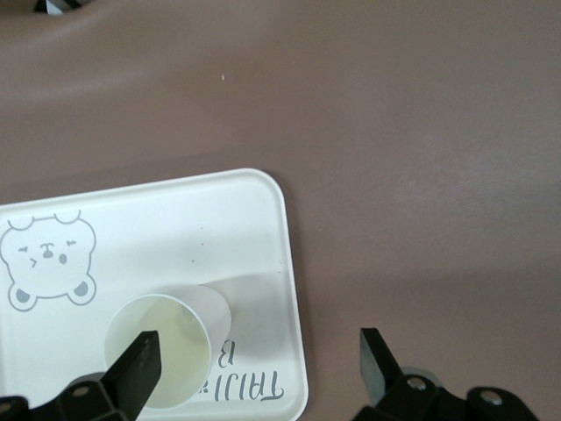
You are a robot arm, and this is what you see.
the cup near (191, 335) from fingertips, gripper axes: 7 centimeters to the left, 7 centimeters down, 13 centimeters forward
the tray near (82, 253) offset from gripper (L/R): 18 centimeters to the left
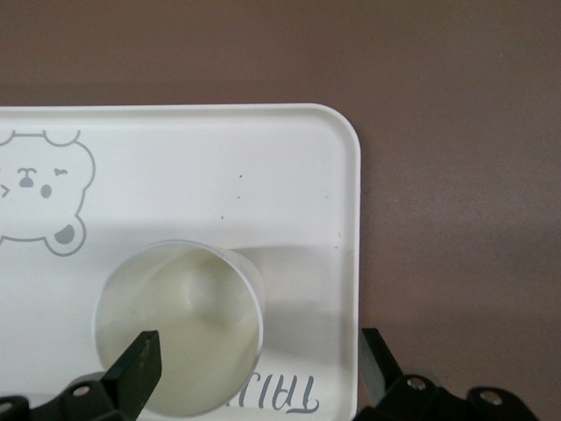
the tray near (258, 181) from fingertips, gripper axes: 1 centimeter to the left, 7 centimeters up, 7 centimeters forward
the cup near (191, 291) offset from gripper (L/R): 5 centimeters to the left
